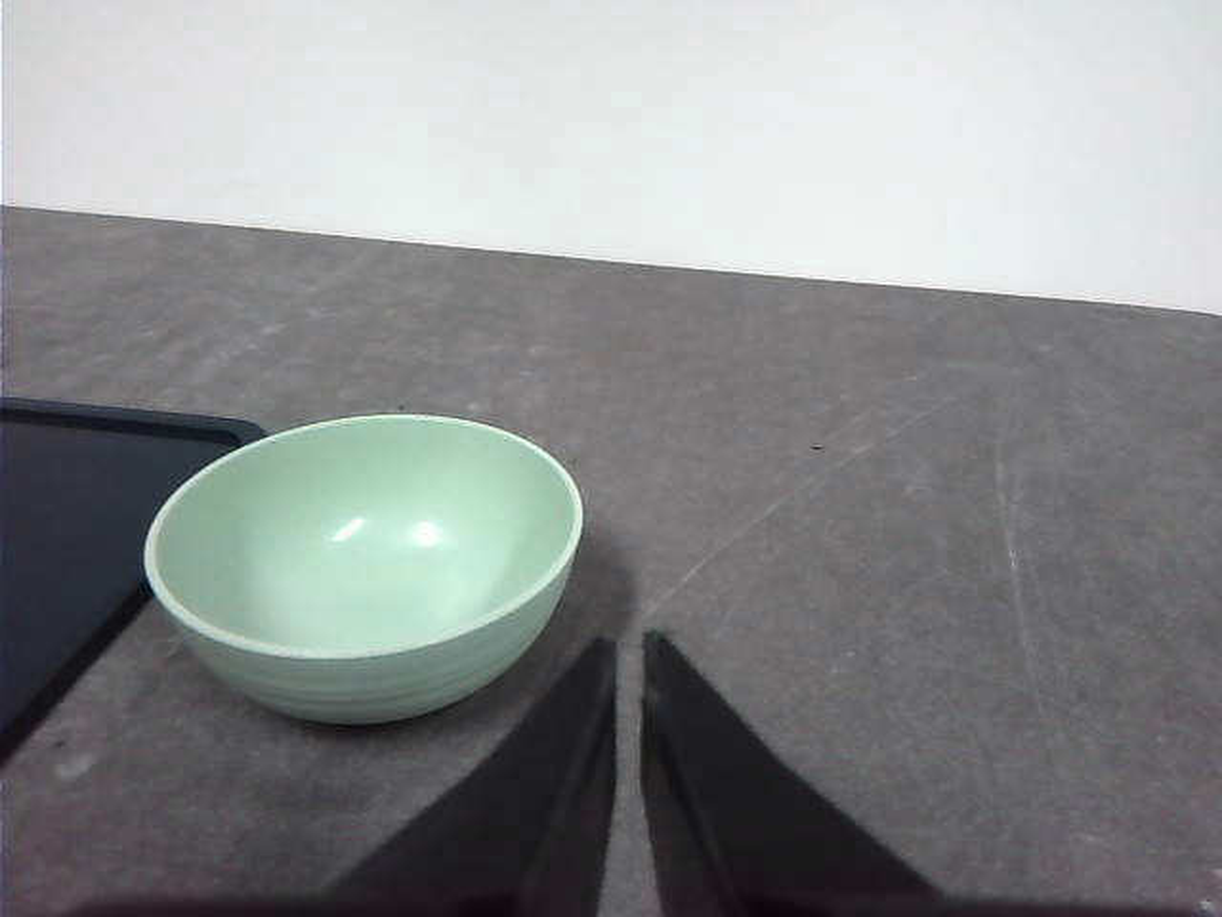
Input: Is the bowl's width bigger than 300 mm?
1: Yes
2: No
Output: 2: No
Input: Compute the depth of the bowl in camera coordinates.
1: 349 mm
2: 234 mm
3: 157 mm
Output: 1: 349 mm
